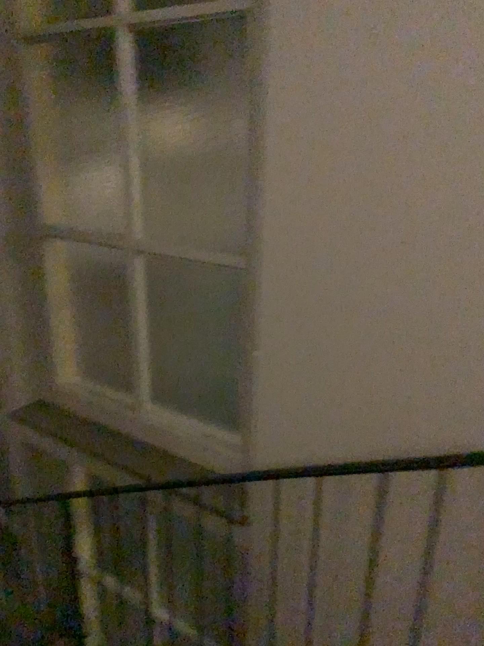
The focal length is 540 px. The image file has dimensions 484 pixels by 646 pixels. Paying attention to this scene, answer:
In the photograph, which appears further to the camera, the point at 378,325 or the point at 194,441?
the point at 194,441

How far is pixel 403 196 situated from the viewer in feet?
4.74

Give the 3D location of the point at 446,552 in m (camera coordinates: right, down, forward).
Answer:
(0.63, 0.73, 1.65)

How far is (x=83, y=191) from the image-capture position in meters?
2.63

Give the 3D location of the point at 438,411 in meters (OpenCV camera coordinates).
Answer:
(0.57, 0.27, 1.54)

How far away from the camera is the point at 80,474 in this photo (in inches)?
113

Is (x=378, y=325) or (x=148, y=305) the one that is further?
(x=148, y=305)

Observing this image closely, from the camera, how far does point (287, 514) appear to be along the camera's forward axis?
1.98 meters

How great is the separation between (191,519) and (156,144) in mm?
1674

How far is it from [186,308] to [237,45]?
104 cm

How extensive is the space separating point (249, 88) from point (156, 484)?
166 centimetres

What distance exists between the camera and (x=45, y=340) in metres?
2.93

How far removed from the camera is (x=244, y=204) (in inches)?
78.9

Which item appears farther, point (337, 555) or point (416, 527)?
point (337, 555)

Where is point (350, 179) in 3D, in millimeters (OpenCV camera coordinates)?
(309, -385, 1516)

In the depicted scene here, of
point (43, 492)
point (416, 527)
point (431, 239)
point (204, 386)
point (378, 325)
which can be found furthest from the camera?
point (43, 492)

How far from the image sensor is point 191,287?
2.28 meters

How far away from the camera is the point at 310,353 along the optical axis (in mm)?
1742

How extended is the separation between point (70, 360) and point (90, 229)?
76 centimetres

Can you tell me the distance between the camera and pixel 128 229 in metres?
2.39

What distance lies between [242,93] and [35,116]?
1218 millimetres

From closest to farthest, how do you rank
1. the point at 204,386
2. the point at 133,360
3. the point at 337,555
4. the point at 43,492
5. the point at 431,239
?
the point at 431,239 < the point at 337,555 < the point at 204,386 < the point at 133,360 < the point at 43,492

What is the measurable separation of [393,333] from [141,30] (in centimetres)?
155
